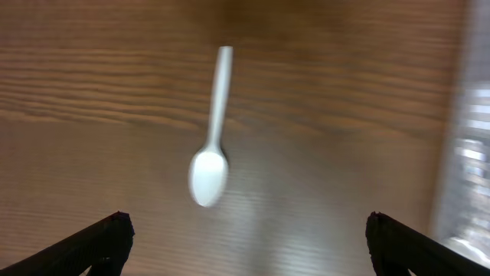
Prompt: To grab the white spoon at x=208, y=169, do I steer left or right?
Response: left

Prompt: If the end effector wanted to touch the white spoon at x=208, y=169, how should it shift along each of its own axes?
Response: left by 4.0 centimeters, then down by 7.7 centimeters, then forward by 15.5 centimeters

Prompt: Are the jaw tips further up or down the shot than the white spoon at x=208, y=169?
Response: down

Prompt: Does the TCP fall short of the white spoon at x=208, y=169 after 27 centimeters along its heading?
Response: no

